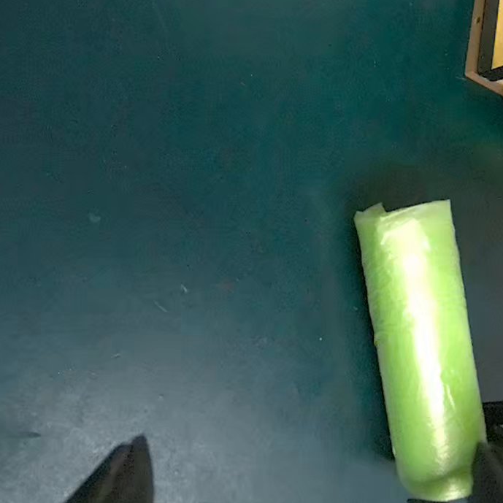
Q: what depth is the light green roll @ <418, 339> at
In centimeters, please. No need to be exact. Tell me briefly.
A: Measured from the camera, the light green roll @ <418, 339> is 23 cm away.
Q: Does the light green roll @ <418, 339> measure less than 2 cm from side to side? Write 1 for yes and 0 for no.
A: 0
